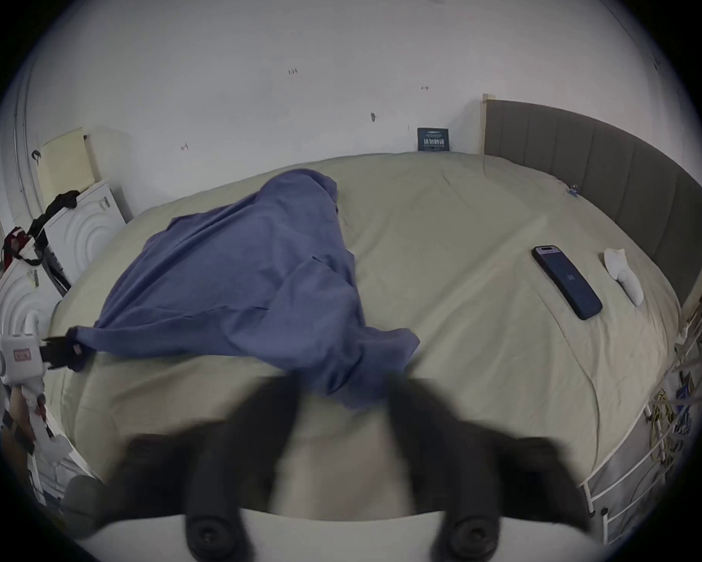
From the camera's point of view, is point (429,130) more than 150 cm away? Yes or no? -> No
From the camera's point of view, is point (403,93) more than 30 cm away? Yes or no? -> Yes
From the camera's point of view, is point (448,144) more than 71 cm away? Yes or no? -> Yes
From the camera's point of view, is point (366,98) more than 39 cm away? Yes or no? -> Yes
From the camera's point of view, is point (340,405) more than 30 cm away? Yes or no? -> No
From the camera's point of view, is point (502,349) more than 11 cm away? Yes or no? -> Yes
